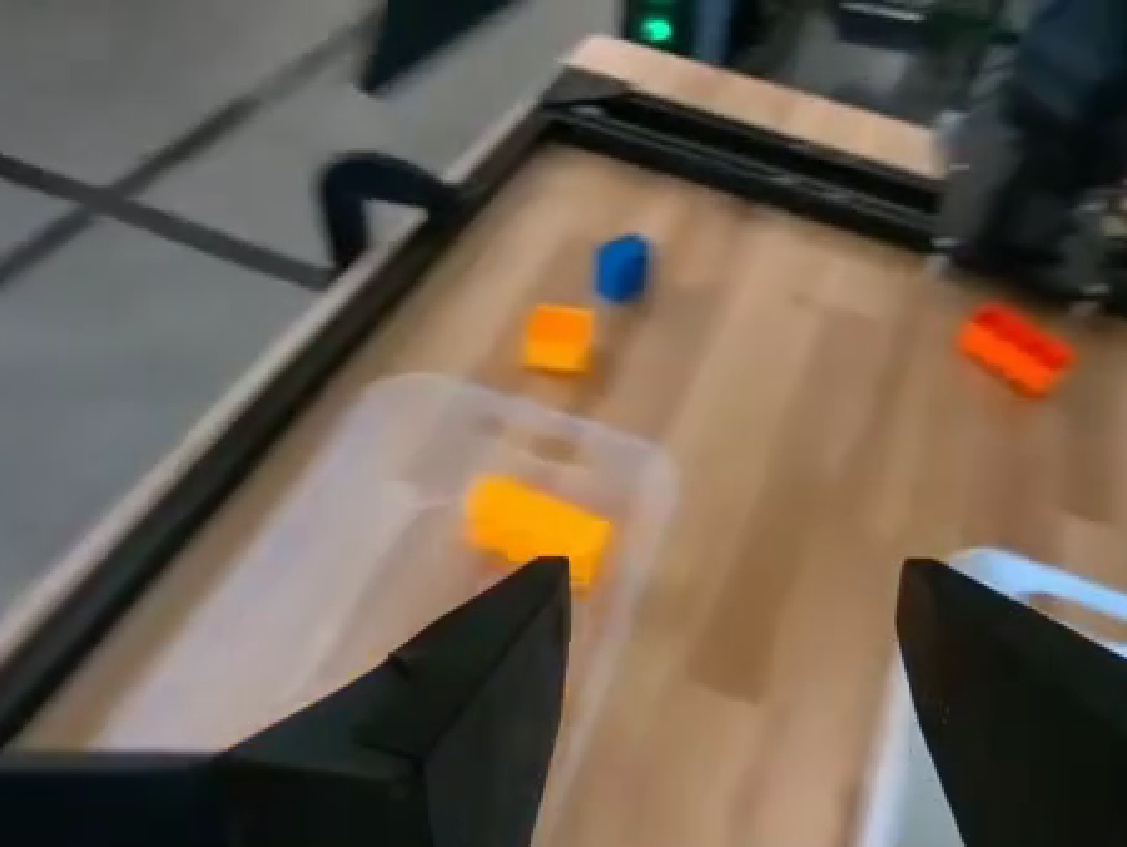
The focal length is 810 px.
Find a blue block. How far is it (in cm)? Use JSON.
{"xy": [627, 251], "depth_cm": 51.1}
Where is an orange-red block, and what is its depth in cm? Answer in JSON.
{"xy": [1005, 342], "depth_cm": 51.4}
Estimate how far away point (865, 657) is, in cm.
38.8
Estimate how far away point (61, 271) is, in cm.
165.1
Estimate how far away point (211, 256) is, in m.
1.730
